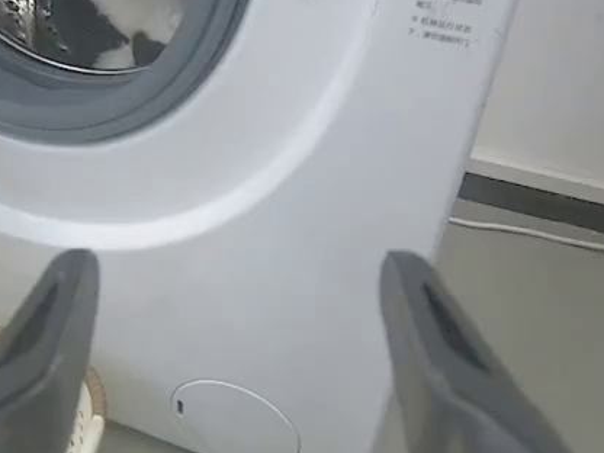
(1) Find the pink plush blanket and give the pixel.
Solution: No pink plush blanket in view, so I can't say.
